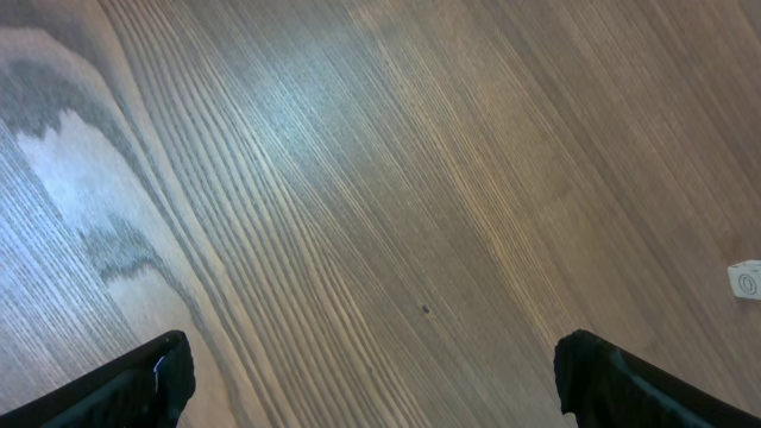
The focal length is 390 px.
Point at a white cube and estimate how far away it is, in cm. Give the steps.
Position in the image: (743, 271)
Endpoints: (744, 262), (744, 297)
Apparent span = 297 - 262 = 35 px
True span ≈ 3.5 cm
Depth = focal length × true span / apparent span = 390 × 3.5 / 35 = 39.0 cm
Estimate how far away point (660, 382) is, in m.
0.067
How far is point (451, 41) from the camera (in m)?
0.346
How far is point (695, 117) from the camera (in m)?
0.384
